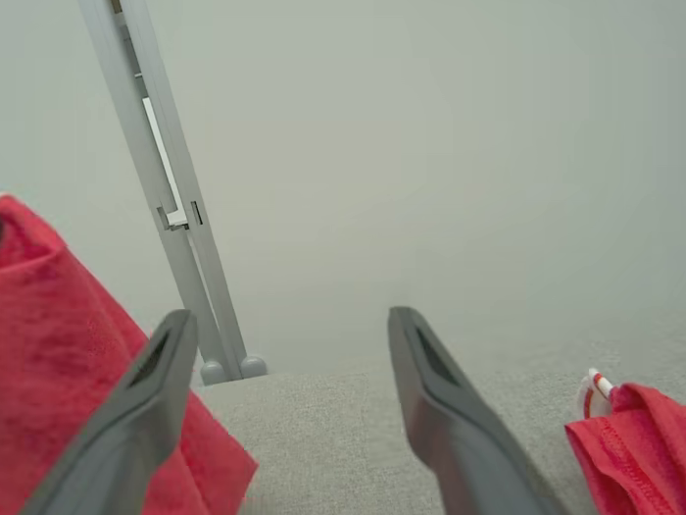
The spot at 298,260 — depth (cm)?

Estimated at 72.9 cm.

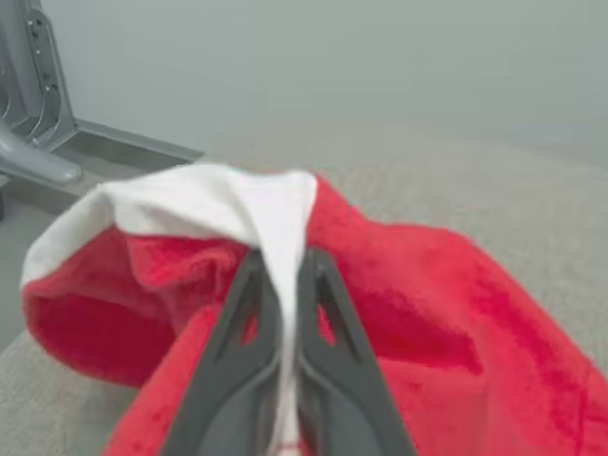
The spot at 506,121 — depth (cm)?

Estimated at 67.8 cm.

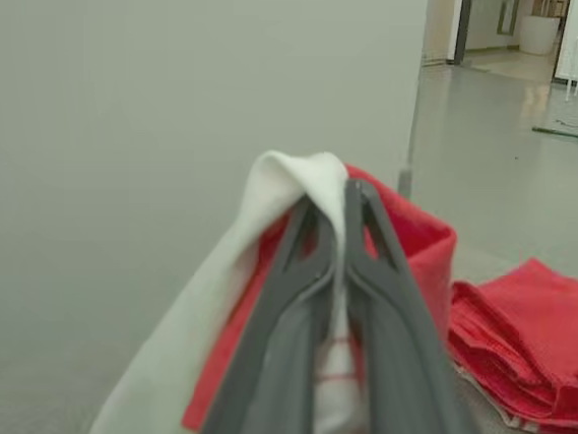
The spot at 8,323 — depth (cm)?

Estimated at 65.7 cm.

